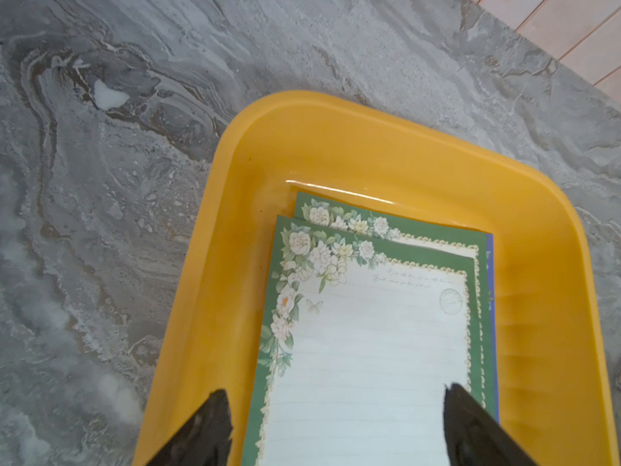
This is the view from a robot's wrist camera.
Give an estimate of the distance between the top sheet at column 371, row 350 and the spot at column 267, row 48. 234 millimeters
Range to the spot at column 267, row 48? 241 millimeters
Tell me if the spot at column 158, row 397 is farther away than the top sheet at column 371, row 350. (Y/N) N
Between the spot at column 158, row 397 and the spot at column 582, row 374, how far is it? 233 millimeters
